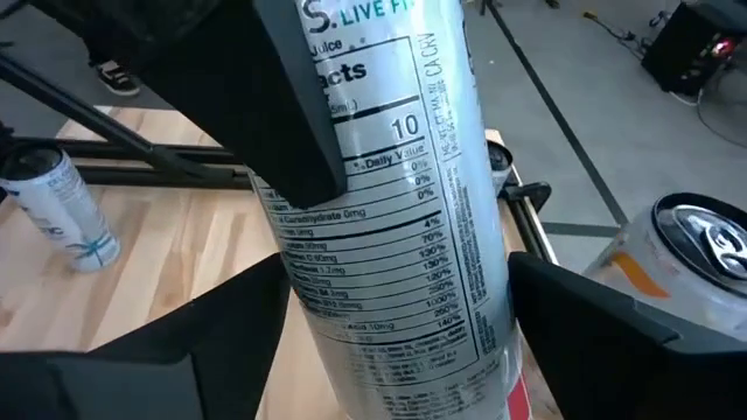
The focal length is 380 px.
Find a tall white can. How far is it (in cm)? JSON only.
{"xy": [392, 250], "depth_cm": 7.6}
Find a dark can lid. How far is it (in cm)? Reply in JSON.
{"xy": [29, 161], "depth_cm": 35.4}
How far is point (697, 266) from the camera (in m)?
0.139
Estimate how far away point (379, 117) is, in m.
0.069
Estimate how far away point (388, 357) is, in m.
0.085
